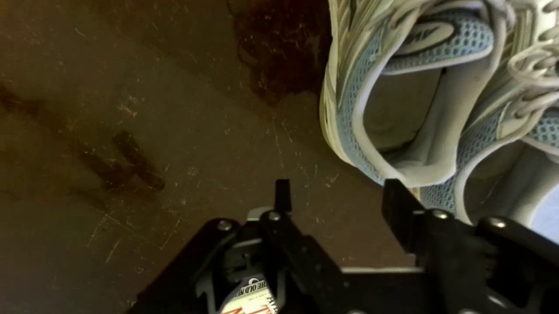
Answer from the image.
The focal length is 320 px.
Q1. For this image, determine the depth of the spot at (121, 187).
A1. Approx. 31.4 cm.

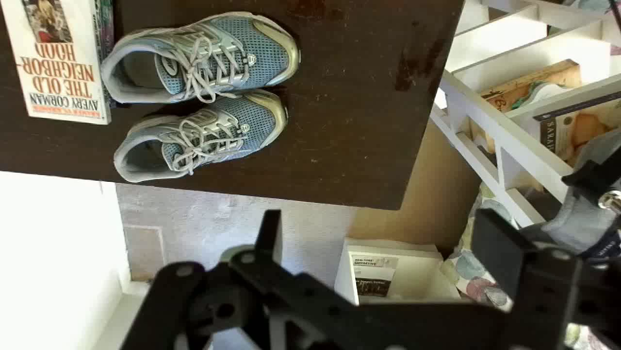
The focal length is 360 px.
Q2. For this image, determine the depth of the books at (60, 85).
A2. Approx. 50.3 cm.

